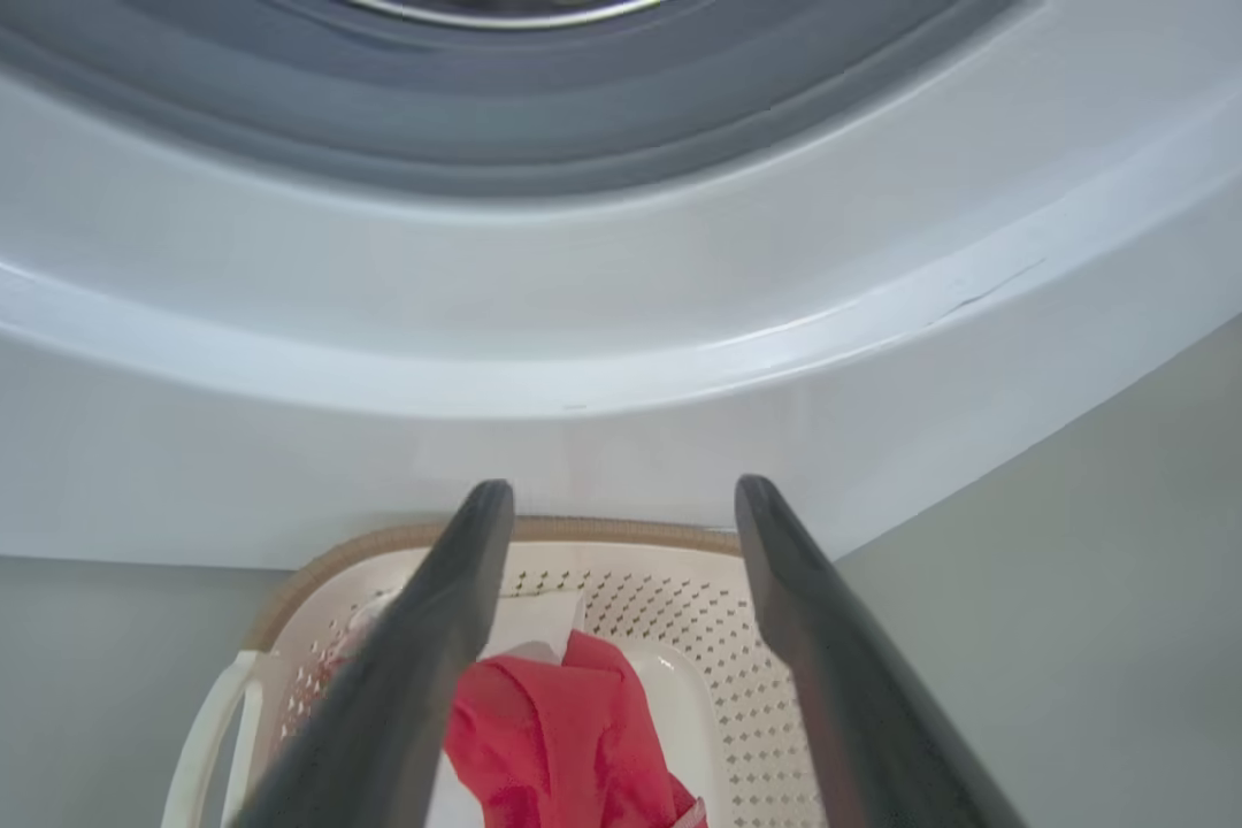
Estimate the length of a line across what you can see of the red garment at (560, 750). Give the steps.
Physical size ≈ 8.3 cm
Edges: (472, 793), (648, 709)
Size in the image = √((648 - 472)² + (793 - 709)²) = 195 px
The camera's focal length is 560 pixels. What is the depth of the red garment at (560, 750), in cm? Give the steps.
Depth = focal length · physical size / size in the image = 560 · 8.3 / 195 = 23.8 cm
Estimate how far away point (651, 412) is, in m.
0.231
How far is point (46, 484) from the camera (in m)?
0.248
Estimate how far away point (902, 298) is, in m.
0.200
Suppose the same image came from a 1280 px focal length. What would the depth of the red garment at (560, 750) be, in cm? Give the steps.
Depth = focal length · physical size / size in the image = 1280 · 8.3 / 195 = 54.5 cm
